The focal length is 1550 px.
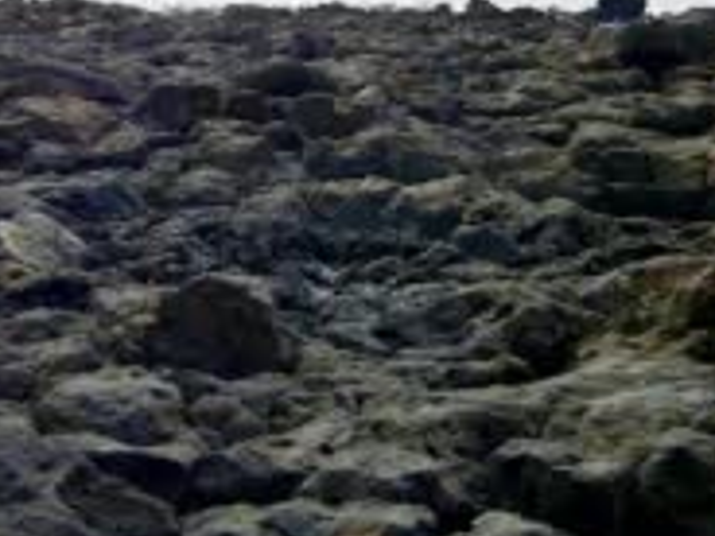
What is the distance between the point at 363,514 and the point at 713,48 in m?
14.0

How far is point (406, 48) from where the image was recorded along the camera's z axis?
68.4 ft

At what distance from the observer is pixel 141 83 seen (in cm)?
1633

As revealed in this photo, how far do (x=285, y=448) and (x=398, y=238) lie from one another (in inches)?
162

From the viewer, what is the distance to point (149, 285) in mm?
8632

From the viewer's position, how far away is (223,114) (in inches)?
552

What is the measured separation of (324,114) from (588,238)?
4.31m

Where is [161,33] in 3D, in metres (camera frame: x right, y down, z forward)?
(-3.15, -3.76, 24.68)

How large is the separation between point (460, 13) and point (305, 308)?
74.8ft

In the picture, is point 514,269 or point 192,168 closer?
point 514,269

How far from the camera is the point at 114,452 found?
5.78 metres

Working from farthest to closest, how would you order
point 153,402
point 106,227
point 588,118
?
point 588,118 > point 106,227 > point 153,402

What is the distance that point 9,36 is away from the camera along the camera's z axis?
24060 millimetres

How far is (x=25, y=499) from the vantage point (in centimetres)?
535

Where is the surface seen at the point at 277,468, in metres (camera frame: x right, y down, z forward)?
(-0.30, 0.74, 5.75)

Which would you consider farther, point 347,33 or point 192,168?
point 347,33

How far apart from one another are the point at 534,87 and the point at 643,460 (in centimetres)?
1115

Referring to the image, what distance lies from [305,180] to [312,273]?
2.35 m

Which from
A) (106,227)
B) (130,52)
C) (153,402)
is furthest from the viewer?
(130,52)

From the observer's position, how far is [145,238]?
32.1 ft

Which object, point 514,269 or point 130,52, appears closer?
point 514,269

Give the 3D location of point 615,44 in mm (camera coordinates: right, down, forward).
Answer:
(3049, -2664, 18873)

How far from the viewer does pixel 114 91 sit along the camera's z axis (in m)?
15.4
